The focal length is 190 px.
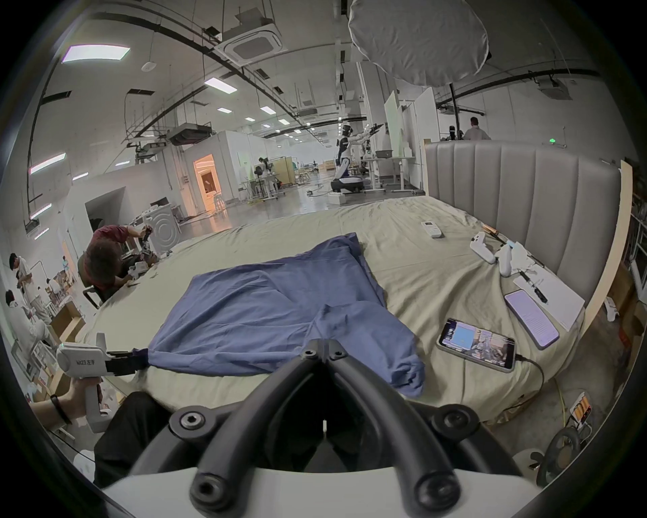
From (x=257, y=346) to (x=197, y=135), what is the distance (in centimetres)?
816.5

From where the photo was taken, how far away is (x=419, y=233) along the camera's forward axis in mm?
647

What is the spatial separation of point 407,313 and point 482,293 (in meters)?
0.198

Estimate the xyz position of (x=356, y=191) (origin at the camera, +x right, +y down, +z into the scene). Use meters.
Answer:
(0.706, -1.479, 3.950)

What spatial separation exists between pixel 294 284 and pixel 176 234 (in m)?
2.957

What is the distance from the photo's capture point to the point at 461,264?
44.0 cm

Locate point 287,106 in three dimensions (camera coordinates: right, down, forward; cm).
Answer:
(-145.6, -607.3, 596.6)

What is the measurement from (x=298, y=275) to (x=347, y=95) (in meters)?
8.020

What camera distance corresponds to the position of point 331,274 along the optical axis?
1.633ft

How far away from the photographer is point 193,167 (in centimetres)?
597.6

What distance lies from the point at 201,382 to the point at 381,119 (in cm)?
651.6

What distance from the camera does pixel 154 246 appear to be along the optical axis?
1.994 m

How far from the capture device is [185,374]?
0.276 m

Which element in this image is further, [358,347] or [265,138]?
[265,138]

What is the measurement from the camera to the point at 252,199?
609.0 centimetres

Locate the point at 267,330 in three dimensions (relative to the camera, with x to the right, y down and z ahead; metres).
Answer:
(-0.117, 0.148, 0.371)

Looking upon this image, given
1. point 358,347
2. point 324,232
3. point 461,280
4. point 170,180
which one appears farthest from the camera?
point 170,180

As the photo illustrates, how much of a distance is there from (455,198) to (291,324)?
0.946 meters

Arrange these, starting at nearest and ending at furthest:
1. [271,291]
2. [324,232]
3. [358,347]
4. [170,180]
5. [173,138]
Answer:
1. [358,347]
2. [271,291]
3. [324,232]
4. [173,138]
5. [170,180]

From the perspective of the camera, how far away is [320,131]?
6327 millimetres

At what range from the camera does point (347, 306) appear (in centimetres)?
38.0

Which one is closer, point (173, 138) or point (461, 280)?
point (461, 280)

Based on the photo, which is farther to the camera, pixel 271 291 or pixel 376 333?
pixel 271 291
